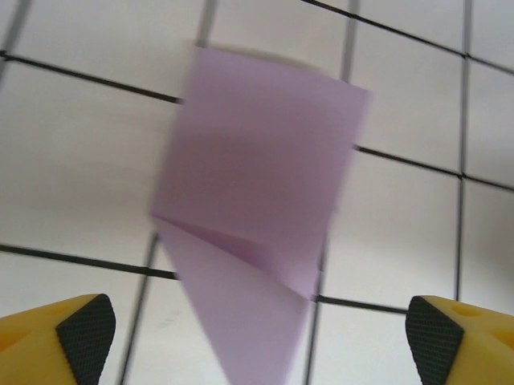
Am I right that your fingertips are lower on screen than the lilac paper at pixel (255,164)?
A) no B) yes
B
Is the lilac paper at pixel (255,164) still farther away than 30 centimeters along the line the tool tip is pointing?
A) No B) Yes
A
